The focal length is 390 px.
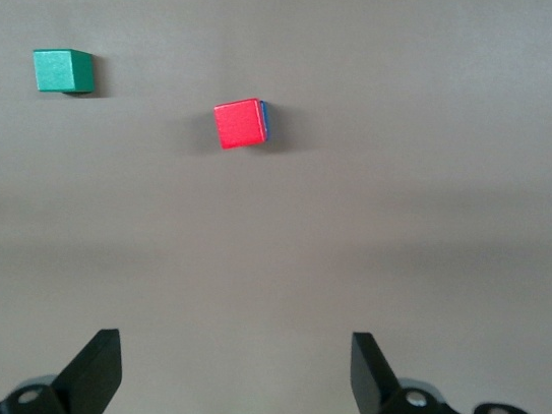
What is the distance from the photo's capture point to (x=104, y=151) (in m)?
0.539

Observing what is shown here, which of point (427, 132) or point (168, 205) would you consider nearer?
point (427, 132)

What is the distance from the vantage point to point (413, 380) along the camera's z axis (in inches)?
24.04

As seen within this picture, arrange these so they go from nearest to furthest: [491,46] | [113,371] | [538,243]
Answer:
[113,371] → [491,46] → [538,243]

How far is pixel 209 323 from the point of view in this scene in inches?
23.52

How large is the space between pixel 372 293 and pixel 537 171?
0.275 m

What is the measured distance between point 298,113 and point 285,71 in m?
0.056

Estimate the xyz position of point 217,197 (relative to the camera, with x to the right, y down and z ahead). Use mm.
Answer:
(-83, -13, 550)

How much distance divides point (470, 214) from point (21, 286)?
668mm

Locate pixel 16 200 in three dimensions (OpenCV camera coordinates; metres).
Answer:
(-0.378, -0.009, 0.560)

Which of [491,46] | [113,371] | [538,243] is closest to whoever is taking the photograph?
[113,371]

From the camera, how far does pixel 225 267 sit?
1.885 feet

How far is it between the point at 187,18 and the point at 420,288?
48.8 cm

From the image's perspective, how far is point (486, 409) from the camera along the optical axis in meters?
0.103

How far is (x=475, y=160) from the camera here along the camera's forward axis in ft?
1.727

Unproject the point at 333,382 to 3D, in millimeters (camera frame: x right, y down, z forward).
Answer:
(90, 273, 616)

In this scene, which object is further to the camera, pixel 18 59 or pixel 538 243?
pixel 538 243

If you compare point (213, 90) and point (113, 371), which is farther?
point (213, 90)

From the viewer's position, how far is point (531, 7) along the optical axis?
48.0 cm

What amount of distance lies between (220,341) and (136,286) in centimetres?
15.2

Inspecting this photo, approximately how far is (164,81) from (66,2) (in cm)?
15.9

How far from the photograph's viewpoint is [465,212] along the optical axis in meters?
0.544

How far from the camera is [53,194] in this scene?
0.556 meters
